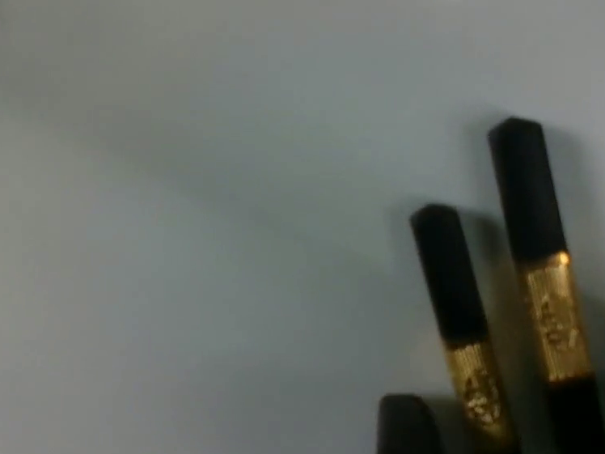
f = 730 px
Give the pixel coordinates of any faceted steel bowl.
not visible
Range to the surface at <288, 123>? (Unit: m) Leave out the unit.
0.107
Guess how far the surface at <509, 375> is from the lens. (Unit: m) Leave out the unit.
0.118
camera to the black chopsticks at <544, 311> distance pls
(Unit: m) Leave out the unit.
0.110
